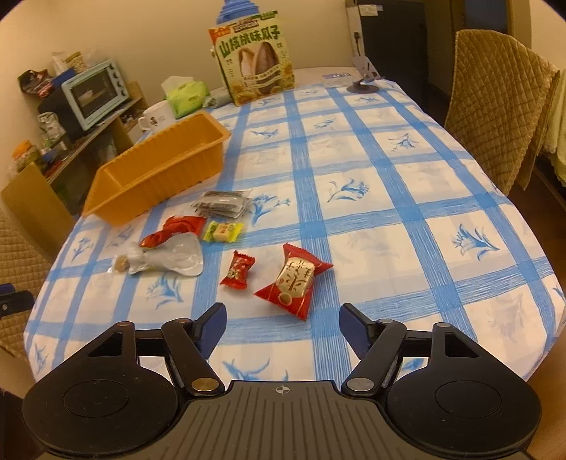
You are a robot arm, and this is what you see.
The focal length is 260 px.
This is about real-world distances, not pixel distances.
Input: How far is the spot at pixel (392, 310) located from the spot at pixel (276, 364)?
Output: About 110 millimeters
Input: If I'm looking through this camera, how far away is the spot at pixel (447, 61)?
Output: About 1733 millimeters
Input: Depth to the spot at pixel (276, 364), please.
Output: About 204 millimeters
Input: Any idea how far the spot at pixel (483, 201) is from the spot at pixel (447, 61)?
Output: About 2652 millimeters
